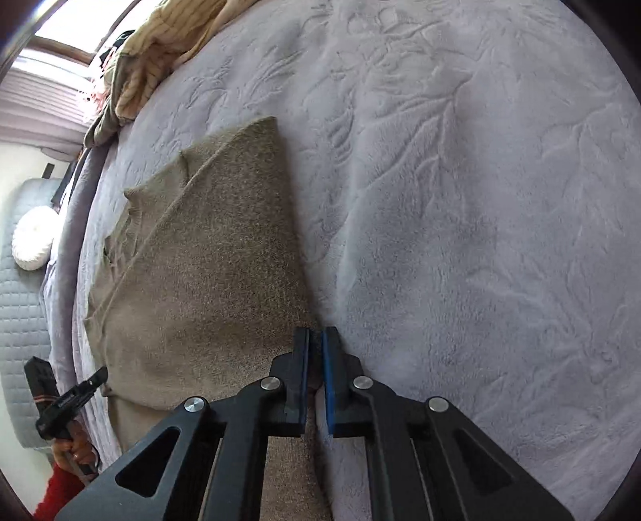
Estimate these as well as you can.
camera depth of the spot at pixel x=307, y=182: 11.7cm
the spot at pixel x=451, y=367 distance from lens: 7.9cm
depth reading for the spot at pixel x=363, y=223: 10.1cm
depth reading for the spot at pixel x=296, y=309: 11.2cm
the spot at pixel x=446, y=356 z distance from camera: 8.0cm
